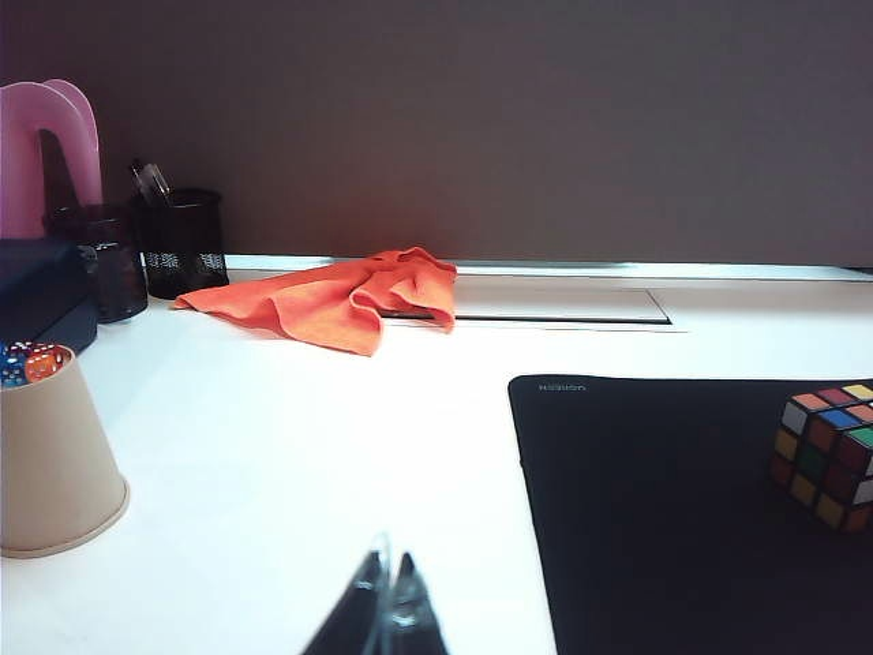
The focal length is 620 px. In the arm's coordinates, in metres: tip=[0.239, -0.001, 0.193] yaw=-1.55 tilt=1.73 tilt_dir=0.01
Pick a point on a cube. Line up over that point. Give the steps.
Cube: at (824, 457)
Where the gripper would land: below the picture
Offset right in the picture ≈ 0.215 m
Offset up in the picture ≈ 0.225 m
Picture right, in the arm's axes = (cos(yaw), sin(yaw)) = (cos(-1.55), sin(-1.55)) = (0.021, -1.000)
Picture up, in the arm's axes = (-sin(yaw), cos(yaw)) = (1.000, 0.021)
Move = offset right · picture right + offset up · picture up = 0.215 · (0.021, -1.000) + 0.225 · (1.000, 0.021) = (0.230, -0.210) m
Goal = tip + move = (0.239, -0.001) + (0.230, -0.210) = (0.469, -0.211) m
Distance to move = √(0.230² + (-0.210)²) = 0.311 m
Lined up to begin with (within 0.02 m)? 0.311 ≥ 0.02, so no
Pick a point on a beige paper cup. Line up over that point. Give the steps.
Beige paper cup: at (51, 457)
Where the gripper would land: below the picture
Offset right in the picture ≈ -0.200 m
Offset up in the picture ≈ 0.203 m
Picture right, in the arm's axes = (cos(yaw), sin(yaw)) = (cos(-1.55), sin(-1.55)) = (0.021, -1.000)
Picture up, in the arm's axes = (-sin(yaw), cos(yaw)) = (1.000, 0.021)
Move = offset right · picture right + offset up · picture up = -0.200 · (0.021, -1.000) + 0.203 · (1.000, 0.021) = (0.199, 0.204) m
Goal = tip + move = (0.239, -0.001) + (0.199, 0.204) = (0.438, 0.203) m
Distance to move = √(0.199² + 0.204²) = 0.285 m
Lined up to begin with (within 0.02 m)? 0.285 ≥ 0.02, so no
